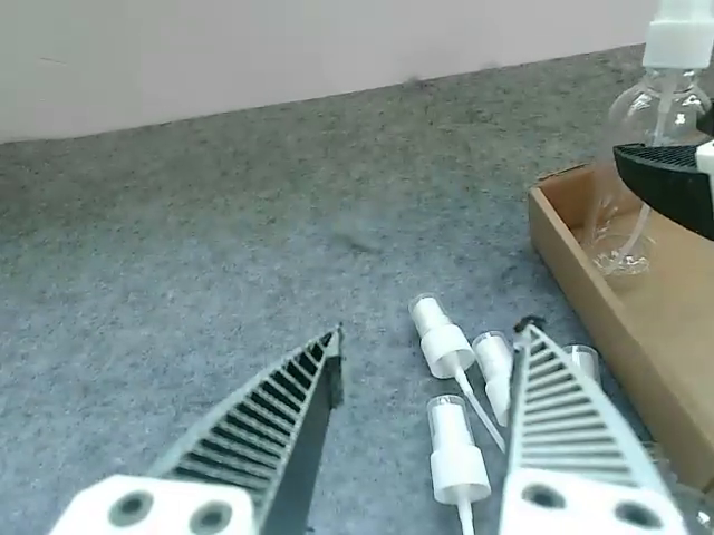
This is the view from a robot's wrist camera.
the depth at the held bottle at 658,99 in millimeters? Reply in plain English.
=> The z-distance from the camera to the held bottle at 658,99 is 197 millimeters.
Depth check: is the spot at 523,214 in front of the spot at 491,333 from the camera's point of view? Return a boolean.
=> False
Given the spot at 364,372 and the spot at 192,174, return the one farther from the camera. Reply in plain English.
=> In terms of distance to the camera, between the spot at 364,372 and the spot at 192,174 the larger belongs to the spot at 192,174.
Roughly how far is the spot at 364,372 from the held bottle at 658,99 in the actual scene in millimeters? Reply in plain English.
=> The spot at 364,372 and the held bottle at 658,99 sit about 179 millimeters from each other.
Which one is farther, camera-wise: the spot at 509,231 or the spot at 646,394? Reply in plain English.
=> Out of the spot at 509,231 and the spot at 646,394, the one further from the camera is the spot at 509,231.
How far off is the spot at 259,175 from whoever took this picture in millimeters? Reply in plain English.
=> The estimated depth of the spot at 259,175 from the camera is 398 millimeters.
